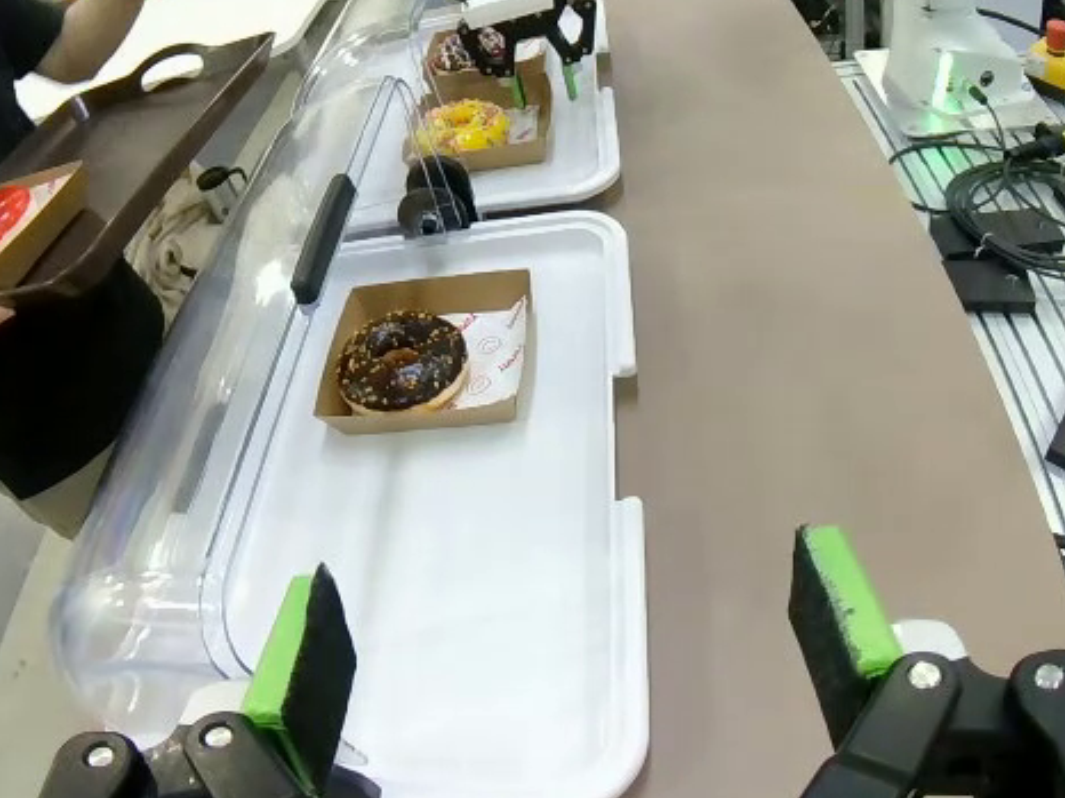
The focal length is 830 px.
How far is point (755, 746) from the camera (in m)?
0.365
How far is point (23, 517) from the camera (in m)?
1.777
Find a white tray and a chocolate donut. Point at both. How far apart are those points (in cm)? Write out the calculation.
White tray: at (483, 547), depth ≈ 47.7 cm
Chocolate donut: at (403, 364), depth ≈ 56.7 cm
Gap across the image ≈ 11.8 cm
Depth gap = 56.7 - 47.7 = 9.0 cm
Distance = sqrt(gap across the image^2 + depth gap^2) = sqrt(11.8^2 + 9.0^2) = 14.8 cm
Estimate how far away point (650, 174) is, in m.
0.721
